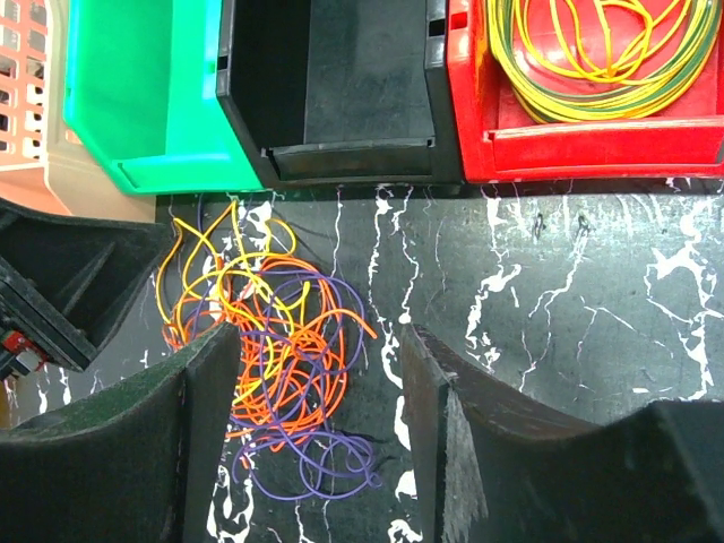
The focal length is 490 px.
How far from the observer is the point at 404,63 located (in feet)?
0.964

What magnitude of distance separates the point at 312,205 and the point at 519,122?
0.133 meters

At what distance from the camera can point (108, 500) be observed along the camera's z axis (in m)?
0.062

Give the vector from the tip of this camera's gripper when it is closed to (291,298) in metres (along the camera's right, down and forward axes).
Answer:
(-0.033, -0.002, 0.175)

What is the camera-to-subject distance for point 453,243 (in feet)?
0.926

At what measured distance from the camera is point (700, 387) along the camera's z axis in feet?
0.768

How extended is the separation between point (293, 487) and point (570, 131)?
265 millimetres

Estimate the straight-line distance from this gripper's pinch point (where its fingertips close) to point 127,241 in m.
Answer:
0.129

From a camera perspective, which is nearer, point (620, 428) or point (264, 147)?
point (620, 428)

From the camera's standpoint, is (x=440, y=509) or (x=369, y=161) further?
(x=369, y=161)

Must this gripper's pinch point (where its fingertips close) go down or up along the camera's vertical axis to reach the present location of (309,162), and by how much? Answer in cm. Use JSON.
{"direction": "up", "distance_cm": 8.0}

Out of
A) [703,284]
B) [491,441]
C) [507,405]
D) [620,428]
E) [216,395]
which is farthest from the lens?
[703,284]

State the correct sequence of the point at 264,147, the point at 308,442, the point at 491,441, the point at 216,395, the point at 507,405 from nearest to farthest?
the point at 491,441, the point at 507,405, the point at 216,395, the point at 264,147, the point at 308,442

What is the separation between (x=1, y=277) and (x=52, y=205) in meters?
0.250

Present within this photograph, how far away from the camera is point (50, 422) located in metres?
0.073

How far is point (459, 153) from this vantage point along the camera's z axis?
9.33 inches

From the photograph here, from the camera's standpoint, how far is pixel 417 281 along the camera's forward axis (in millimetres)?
290

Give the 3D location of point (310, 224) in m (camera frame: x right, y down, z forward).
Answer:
(-0.034, -0.031, 0.319)

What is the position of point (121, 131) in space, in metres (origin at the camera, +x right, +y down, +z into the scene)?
(-0.164, -0.095, 0.327)

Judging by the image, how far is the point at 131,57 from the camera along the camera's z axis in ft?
1.090

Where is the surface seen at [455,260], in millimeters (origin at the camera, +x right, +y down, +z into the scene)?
(53, -6, 281)

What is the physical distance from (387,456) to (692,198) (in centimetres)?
21.1

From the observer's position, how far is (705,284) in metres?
0.235

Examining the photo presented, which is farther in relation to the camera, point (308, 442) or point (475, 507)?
point (308, 442)

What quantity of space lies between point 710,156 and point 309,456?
267mm

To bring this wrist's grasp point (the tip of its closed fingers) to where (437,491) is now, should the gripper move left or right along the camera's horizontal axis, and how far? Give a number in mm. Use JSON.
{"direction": "right", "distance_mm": 29}

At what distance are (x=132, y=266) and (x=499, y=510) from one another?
0.213 meters
